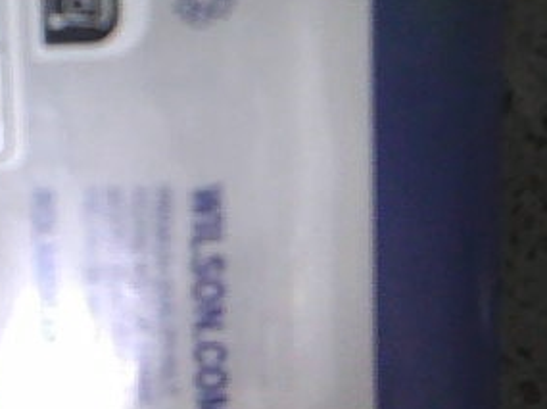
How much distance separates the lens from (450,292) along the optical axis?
2.83 inches

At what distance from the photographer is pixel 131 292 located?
0.066 meters

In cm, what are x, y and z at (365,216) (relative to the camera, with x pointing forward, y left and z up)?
(6.8, -0.6, -0.1)

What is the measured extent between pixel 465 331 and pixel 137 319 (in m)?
0.025

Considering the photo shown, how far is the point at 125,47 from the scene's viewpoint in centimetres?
6.5

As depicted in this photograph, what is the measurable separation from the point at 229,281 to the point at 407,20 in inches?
0.87

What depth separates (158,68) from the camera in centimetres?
6.5

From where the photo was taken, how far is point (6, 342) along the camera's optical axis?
6.6 cm

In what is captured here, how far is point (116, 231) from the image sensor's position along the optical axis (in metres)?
0.066

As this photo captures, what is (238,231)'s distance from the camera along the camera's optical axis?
6.6 cm

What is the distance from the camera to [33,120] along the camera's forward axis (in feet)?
0.215

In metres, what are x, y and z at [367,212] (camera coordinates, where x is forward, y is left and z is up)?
(0.068, -0.007, -0.001)

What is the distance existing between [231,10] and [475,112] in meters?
0.020

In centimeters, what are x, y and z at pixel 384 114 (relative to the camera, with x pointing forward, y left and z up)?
(6.8, -0.8, 0.6)

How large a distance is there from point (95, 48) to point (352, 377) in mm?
29

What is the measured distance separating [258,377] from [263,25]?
0.96 inches

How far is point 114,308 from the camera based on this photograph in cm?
6.6

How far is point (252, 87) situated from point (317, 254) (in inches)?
0.49
